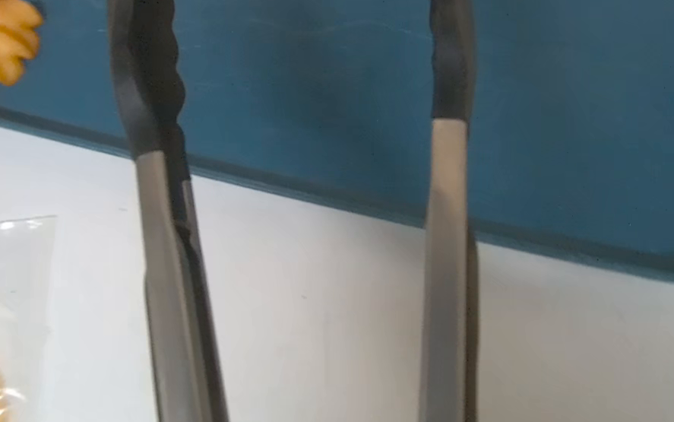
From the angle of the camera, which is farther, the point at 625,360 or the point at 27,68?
the point at 27,68

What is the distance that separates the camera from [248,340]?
0.179 m

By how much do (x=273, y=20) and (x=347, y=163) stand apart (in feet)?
0.220

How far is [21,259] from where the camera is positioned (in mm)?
188

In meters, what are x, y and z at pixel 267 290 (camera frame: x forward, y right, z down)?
(0.183, -0.025, 0.026)

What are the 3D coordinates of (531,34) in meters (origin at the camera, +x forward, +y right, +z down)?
(0.202, 0.076, -0.065)

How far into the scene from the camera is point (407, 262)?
184 millimetres

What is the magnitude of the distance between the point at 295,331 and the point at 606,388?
3.99 inches

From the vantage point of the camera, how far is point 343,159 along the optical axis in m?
0.190

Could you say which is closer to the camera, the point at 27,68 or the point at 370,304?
the point at 370,304

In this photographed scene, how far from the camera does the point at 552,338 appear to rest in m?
0.177

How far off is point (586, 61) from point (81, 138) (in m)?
0.198

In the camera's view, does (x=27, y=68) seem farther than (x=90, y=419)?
Yes

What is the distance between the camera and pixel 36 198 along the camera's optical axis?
0.636ft

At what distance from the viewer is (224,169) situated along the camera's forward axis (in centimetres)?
19.1

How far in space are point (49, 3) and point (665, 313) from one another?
0.265 meters

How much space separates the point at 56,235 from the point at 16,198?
0.079 feet

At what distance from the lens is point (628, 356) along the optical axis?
176 mm

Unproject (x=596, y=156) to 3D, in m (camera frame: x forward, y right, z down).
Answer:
(0.188, 0.092, -0.019)

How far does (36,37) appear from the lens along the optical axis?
20.8 cm

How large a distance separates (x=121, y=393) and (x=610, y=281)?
6.74 inches
